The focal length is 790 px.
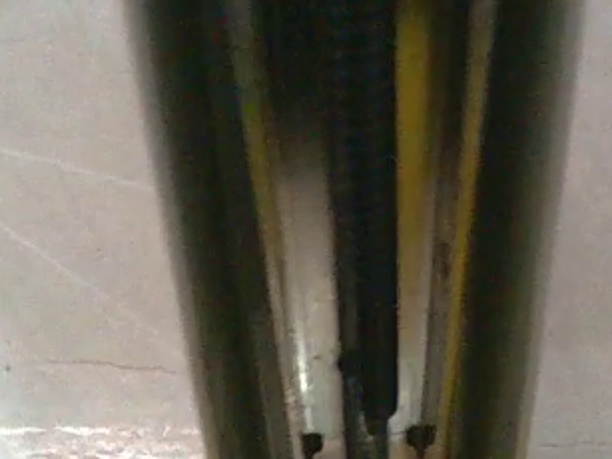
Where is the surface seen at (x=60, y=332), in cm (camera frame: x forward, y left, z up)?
(11.9, 3.7, -1.5)

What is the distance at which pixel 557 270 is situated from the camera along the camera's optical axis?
108 mm

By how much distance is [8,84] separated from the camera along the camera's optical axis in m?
0.109

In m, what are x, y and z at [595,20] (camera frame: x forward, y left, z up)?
(0.097, -0.037, 0.026)

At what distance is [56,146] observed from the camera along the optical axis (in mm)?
111

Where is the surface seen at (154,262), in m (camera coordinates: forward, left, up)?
(0.114, 0.022, -0.005)

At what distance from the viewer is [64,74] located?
107 mm

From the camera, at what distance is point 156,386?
0.395ft

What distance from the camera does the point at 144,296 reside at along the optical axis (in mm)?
116

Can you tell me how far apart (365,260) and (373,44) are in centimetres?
1.5

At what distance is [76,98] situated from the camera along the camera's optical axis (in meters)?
0.108

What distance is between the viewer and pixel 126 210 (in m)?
0.112

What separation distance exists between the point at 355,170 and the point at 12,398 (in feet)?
0.300

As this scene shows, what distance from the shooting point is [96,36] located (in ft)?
0.345

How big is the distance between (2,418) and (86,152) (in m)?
0.047

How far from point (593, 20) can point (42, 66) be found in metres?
0.072
